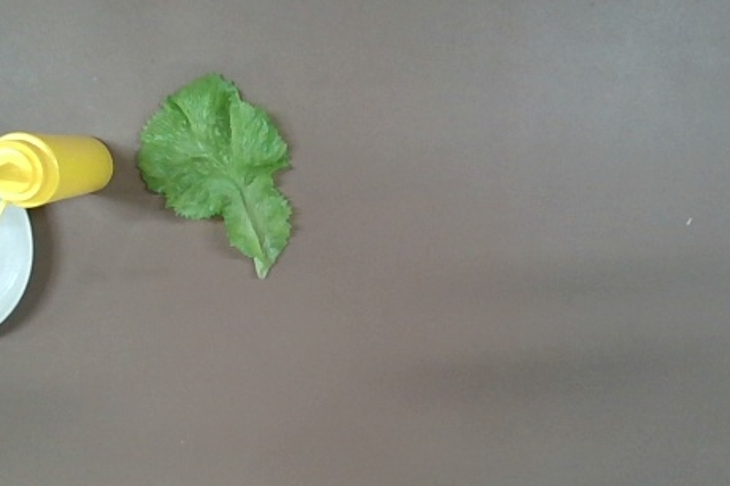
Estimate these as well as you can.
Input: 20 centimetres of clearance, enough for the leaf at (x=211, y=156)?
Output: Yep.
